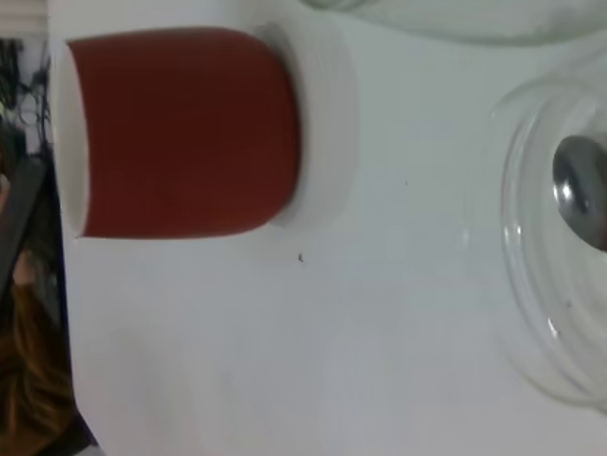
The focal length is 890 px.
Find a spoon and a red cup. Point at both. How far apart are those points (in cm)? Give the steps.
Spoon: at (595, 196), depth: about 21.1 cm
Red cup: at (187, 134), depth: about 35.2 cm
Offset across the image: about 13.1 cm
Depth offset = 35.2 - 21.1 = 14.1 cm
Total distance = sqrt(offset across the image^2 + depth offset^2) = sqrt(13.1^2 + 14.1^2) = 19.2 cm
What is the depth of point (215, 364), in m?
0.525
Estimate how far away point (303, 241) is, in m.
0.395
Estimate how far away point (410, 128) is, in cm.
30.6
